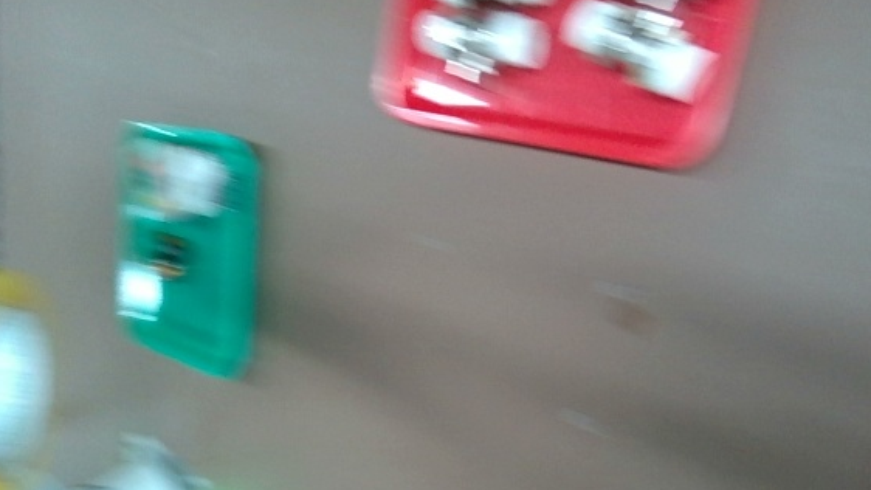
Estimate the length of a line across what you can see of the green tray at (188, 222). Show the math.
Physical size ≈ 33.5 cm
Edge pixels: (184, 364), (190, 130)
Apparent size = √((190 - 184)² + (364 - 130)²) = 234 px
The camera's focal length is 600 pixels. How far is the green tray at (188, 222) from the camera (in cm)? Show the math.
Depth = focal length · physical size / apparent size = 600 · 33.5 / 234 = 85.9 cm
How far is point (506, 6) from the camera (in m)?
0.540
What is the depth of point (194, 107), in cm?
84.7
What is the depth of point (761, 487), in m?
0.497
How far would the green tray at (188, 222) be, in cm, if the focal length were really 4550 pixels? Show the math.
Depth = focal length · physical size / apparent size = 4550 · 33.5 / 234 = 651.4 cm
